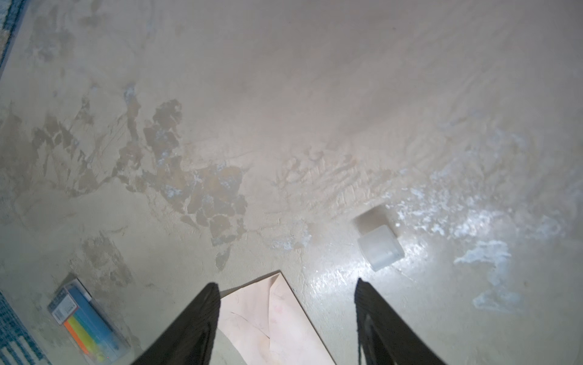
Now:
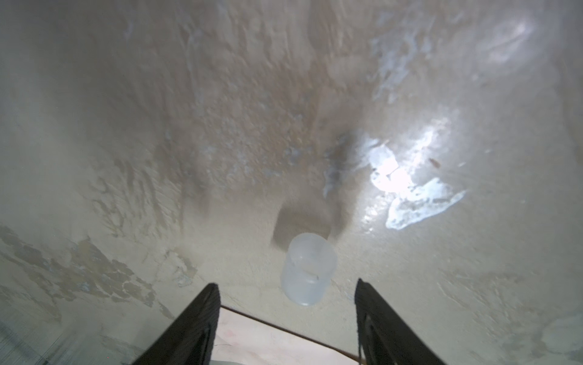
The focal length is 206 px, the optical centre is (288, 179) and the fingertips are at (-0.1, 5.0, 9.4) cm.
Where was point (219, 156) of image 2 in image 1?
[419, 201]
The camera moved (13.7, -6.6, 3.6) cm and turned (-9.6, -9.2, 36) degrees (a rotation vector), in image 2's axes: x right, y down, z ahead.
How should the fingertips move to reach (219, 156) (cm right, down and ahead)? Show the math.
In image 1: (419, 201)
Lens distortion: small
Corrected for the turn = (419, 201) rotated by (9.6, 9.2, -36) degrees = (448, 64)
Shift in x = 448 - 219 = 229 px
Pixels from centre = 448 - 288 = 160 px
Depth = (focal length * move right - pixels from centre * move ahead) / shift = (206 * 13.7 - 160 * 3.6) / 229 = (2822.2 - 576) / 229 = 2246.2 / 229 = 9.8 cm
Right of the camera = (x - centre x) * depth / focal length = (219 - 288) * 9.8 / 206 = -3.3 cm
Down from the camera = (y - centre y) * depth / focal length = (156 - 179) * 9.8 / 206 = -1.1 cm
Offset = (right, down, depth) - fingertips = (-3.3, -1.1, 9.8) - (-0.1, 5.0, 9.4) = (-3.2, -6.1, 0.4) cm
Would the fingertips close on that exact spot? no
